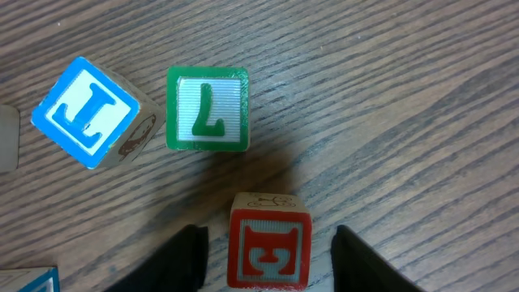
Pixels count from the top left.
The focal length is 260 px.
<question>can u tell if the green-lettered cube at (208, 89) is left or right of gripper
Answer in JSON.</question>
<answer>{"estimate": "left"}</answer>
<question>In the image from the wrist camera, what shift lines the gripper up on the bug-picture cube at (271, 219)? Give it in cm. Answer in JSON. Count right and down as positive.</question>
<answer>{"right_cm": 0.5, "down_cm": -0.8}</answer>
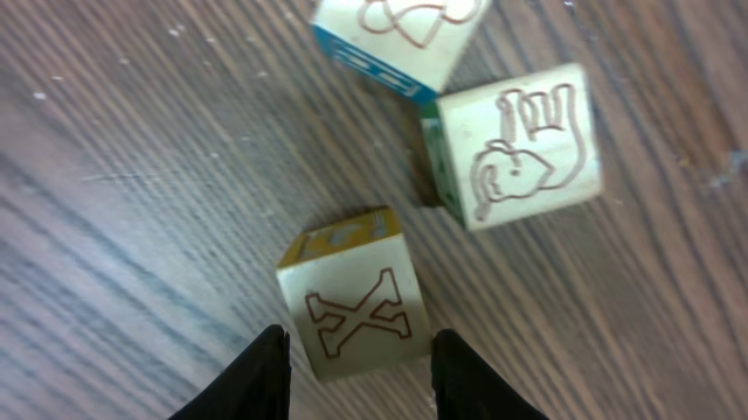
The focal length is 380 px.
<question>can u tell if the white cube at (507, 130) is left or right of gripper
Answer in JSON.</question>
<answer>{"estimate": "right"}</answer>
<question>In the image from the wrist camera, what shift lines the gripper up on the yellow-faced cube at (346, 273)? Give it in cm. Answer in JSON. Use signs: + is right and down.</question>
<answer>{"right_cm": -0.5, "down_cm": -2.1}</answer>
